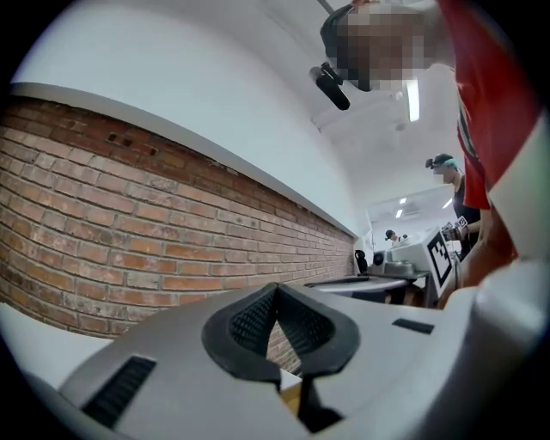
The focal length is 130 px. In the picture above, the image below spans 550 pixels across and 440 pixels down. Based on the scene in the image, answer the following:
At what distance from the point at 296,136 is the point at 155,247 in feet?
4.085

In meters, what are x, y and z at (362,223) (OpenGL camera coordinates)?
(1.835, -0.082, -2.504)

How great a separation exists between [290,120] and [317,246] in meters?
1.211

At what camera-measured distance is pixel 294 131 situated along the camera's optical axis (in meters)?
1.027

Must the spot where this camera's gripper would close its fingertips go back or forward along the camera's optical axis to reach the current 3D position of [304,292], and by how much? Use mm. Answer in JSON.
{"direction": "back", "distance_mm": 22}

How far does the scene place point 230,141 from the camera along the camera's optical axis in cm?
50.5

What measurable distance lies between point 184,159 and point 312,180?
92.6 cm

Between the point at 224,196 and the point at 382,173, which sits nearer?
the point at 224,196

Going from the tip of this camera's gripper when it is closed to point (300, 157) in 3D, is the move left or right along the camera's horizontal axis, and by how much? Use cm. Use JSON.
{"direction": "right", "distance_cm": 18.3}

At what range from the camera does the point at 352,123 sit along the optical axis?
1828 millimetres

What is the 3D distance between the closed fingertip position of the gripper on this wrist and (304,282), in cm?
98.7

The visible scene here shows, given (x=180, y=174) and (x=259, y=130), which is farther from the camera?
(x=259, y=130)

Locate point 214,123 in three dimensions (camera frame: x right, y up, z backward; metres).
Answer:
(-0.266, 0.415, -0.452)

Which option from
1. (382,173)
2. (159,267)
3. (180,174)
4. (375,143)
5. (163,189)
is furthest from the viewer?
(382,173)

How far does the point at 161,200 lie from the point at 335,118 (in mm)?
2282

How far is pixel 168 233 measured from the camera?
39.4 centimetres

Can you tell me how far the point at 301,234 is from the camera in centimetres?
104.3

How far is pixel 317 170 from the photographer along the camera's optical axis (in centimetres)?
121.5

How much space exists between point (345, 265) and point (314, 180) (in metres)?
1.536

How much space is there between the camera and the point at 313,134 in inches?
56.71

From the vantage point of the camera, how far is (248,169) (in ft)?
2.022

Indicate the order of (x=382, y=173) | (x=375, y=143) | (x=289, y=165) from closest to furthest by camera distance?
(x=289, y=165) → (x=375, y=143) → (x=382, y=173)

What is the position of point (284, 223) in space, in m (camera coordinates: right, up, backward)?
(0.058, -0.021, -0.909)

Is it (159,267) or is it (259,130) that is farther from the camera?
(259,130)

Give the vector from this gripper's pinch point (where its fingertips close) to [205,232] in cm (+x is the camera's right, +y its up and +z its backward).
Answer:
(-30.3, 0.1, -39.4)

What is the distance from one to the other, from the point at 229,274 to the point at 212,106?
77.8cm

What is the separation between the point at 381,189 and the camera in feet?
7.916
